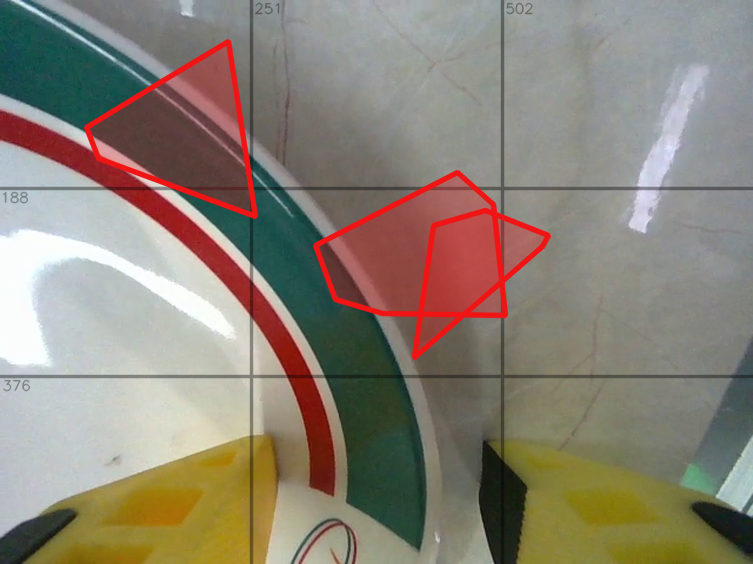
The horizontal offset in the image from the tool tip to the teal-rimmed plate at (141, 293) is 4.2 cm left.
